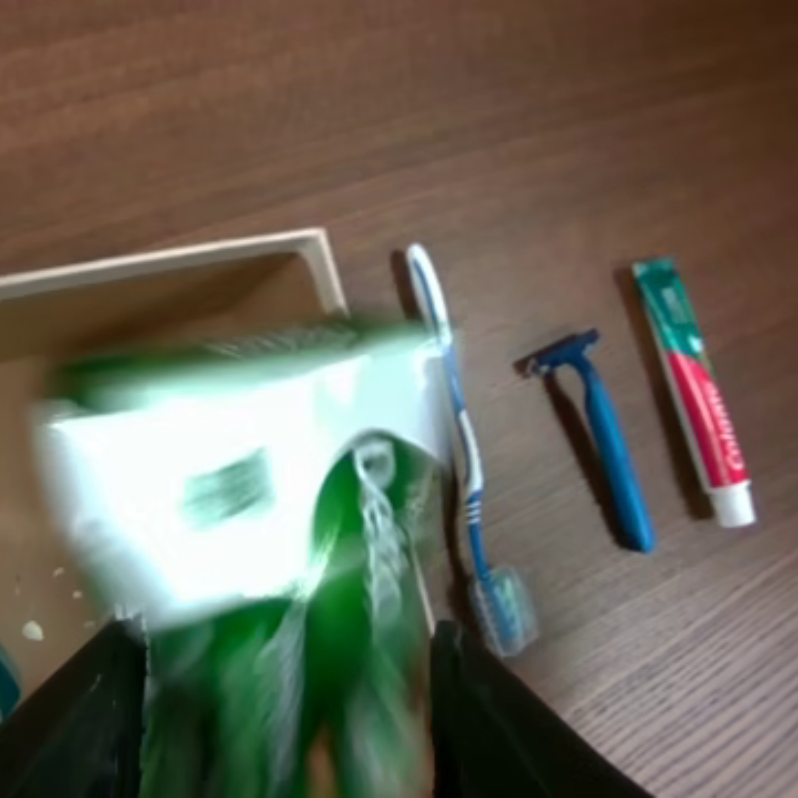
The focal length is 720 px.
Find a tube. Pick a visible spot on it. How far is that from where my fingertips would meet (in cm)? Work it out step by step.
Where the fingertips would meet: pixel (285, 655), depth: about 9.5 cm
Tube: pixel (717, 453), depth: about 36.3 cm
Ahead = object depth - fingertip depth = 36.3 - 9.5 = 26.8 cm
Right of the fingertips: about 21.7 cm
Down from the fingertips: about -0.7 cm
Distance = sqrt(ahead^2 + right^2 + down^2) = sqrt(26.8^2 + 21.7^2 + (-0.7)^2) = 34.5 cm
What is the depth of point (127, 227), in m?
0.30
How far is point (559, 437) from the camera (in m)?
0.35
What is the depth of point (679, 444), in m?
0.38
